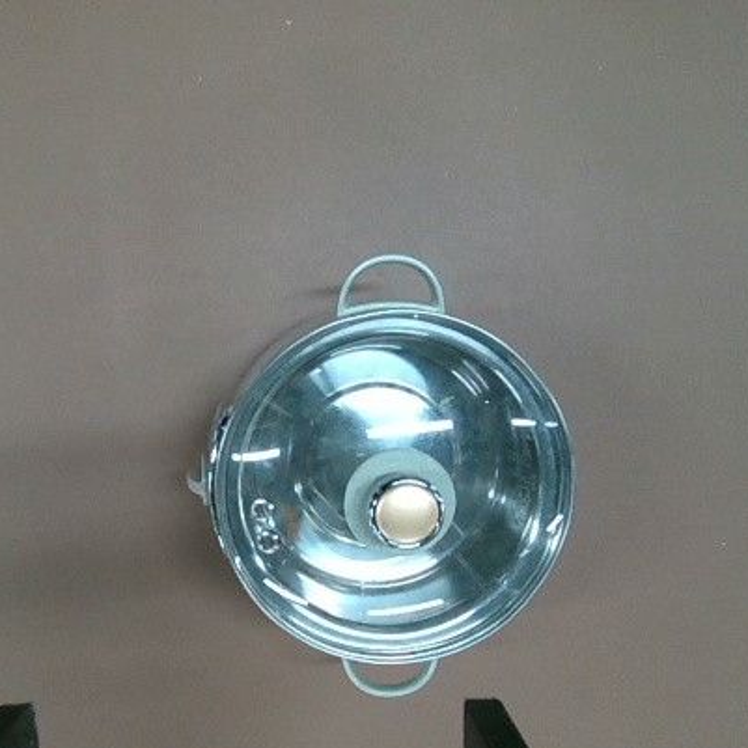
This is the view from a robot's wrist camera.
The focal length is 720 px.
the lidded steel pot camera depth - 0.431m
width of the lidded steel pot - 0.237m
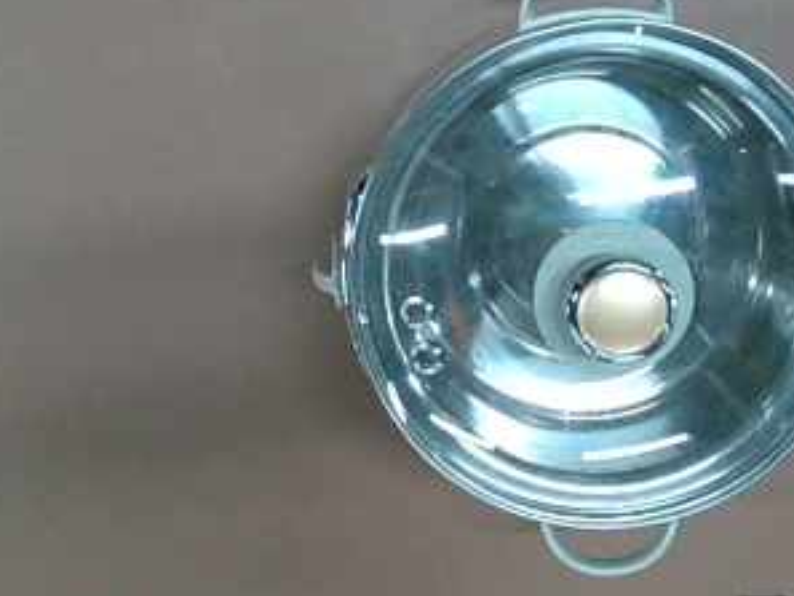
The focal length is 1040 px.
the lidded pot camera depth - 0.430m
width of the lidded pot - 0.244m
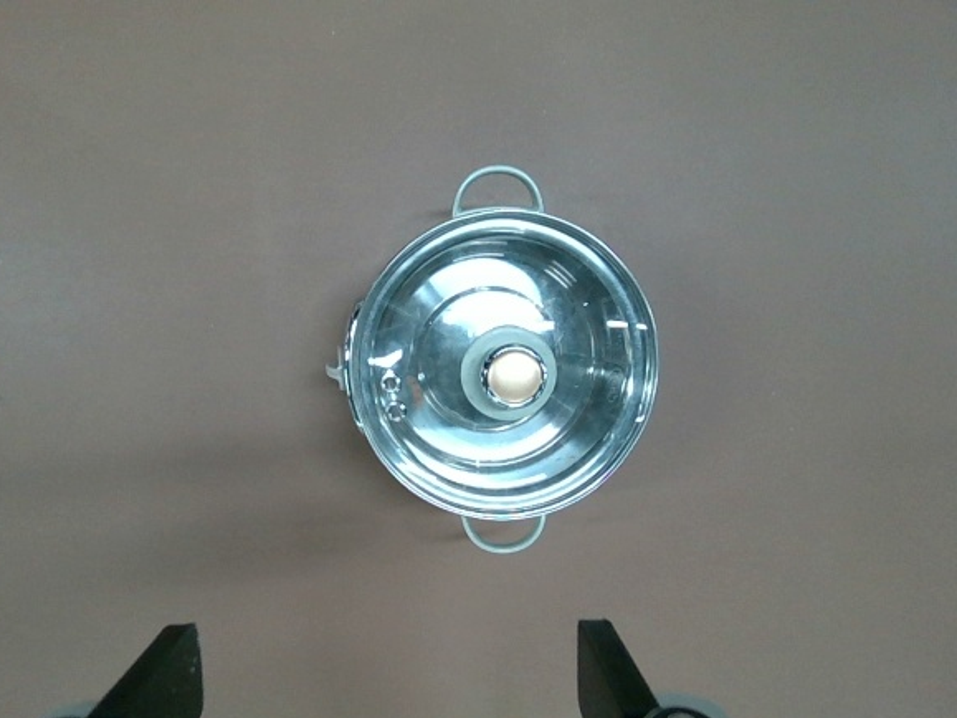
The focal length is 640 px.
the pot camera depth - 0.446m
width of the pot - 0.240m
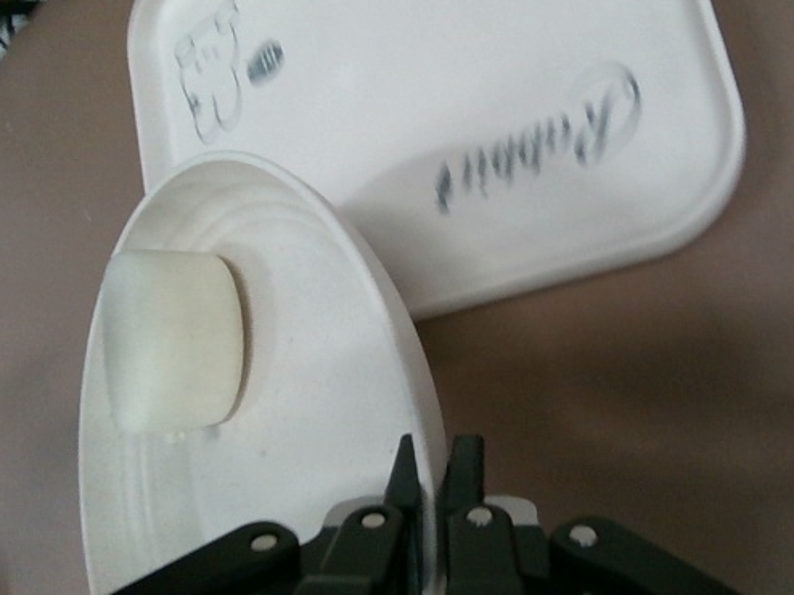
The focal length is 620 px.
the plate camera depth - 0.214m
